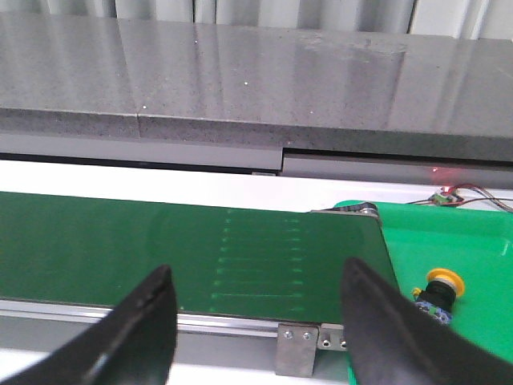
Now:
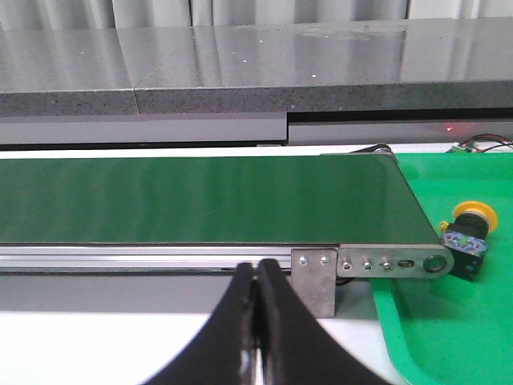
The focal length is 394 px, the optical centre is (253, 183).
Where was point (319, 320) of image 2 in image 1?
[297, 378]
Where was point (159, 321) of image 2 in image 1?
hidden
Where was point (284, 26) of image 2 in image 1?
[286, 33]
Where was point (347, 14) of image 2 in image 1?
[351, 19]
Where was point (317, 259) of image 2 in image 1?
[300, 334]
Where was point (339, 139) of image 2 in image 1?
[330, 173]
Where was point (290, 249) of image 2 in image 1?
[278, 324]
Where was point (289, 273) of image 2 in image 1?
[276, 340]
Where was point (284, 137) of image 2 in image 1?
[278, 167]
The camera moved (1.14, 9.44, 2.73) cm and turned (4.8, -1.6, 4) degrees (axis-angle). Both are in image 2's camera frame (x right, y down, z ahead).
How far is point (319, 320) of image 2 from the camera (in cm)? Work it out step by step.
Same point in image 1: (297, 378)
Lens distortion: small
Without the rotation = (297, 378) rotated by (-4.8, 1.6, -4) degrees = (326, 418)
Parallax in y = 418 − 320 = 98 px
Pixels from centre = 418 − 183 = 235 px
Depth = (focal length × move down − pixels from centre × move ahead) / parallax = (394 × 9.44 − 235 × 2.73) / 98 = (3719.36 − 641.55) / 98 = 3077.81 / 98 = 31.4 cm
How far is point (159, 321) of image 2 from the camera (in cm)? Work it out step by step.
Same point in image 1: hidden, so can't triangulate
Estimated depth ≈ 32.4 cm
